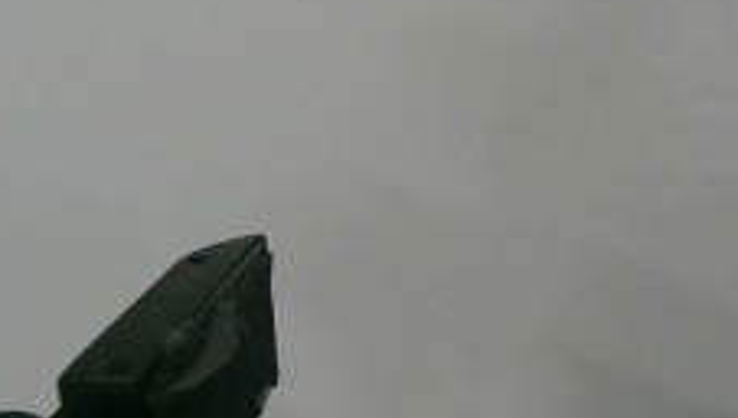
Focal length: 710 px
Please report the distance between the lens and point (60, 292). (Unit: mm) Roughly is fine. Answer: About 197 millimeters.
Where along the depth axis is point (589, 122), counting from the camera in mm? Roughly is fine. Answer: About 170 millimeters.
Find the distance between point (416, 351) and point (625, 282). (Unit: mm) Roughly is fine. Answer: About 49 millimeters.
